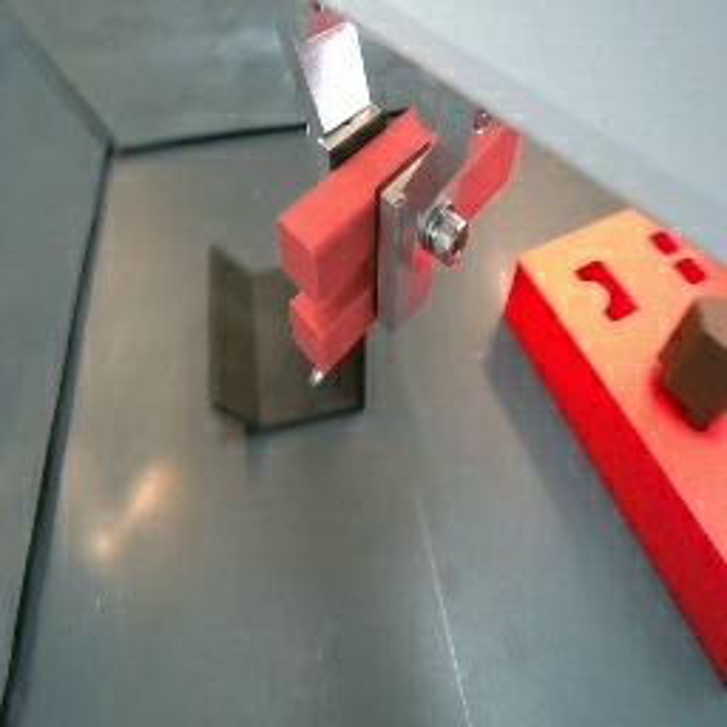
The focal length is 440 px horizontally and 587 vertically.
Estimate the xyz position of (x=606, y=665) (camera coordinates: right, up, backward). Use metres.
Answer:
(0.144, -0.131, -0.252)

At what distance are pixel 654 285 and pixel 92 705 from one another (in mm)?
414

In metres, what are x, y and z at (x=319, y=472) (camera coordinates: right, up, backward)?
(-0.025, -0.057, -0.308)

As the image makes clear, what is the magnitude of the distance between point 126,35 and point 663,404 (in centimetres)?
55.1

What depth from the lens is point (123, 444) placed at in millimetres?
320

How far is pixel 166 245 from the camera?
41.4 centimetres

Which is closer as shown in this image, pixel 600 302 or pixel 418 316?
pixel 600 302

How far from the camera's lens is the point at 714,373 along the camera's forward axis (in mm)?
239

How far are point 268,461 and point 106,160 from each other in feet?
1.120

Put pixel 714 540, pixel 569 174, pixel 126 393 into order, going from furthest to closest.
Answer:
pixel 569 174 > pixel 126 393 > pixel 714 540

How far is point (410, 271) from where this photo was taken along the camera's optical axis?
0.142 metres

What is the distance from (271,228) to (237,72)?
15.9 centimetres

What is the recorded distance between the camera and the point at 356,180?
13.4cm

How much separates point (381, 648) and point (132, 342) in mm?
264

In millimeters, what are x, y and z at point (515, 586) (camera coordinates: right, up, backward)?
(99, -104, -272)

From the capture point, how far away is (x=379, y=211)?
13.0cm

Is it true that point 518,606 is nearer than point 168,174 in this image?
Yes

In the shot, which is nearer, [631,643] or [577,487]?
[631,643]

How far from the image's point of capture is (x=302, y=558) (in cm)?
28.2

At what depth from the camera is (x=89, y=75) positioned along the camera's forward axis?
0.466 m

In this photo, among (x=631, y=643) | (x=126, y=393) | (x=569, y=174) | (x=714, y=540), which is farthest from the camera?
(x=569, y=174)

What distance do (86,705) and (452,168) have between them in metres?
0.284

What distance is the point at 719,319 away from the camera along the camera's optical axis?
0.237 metres
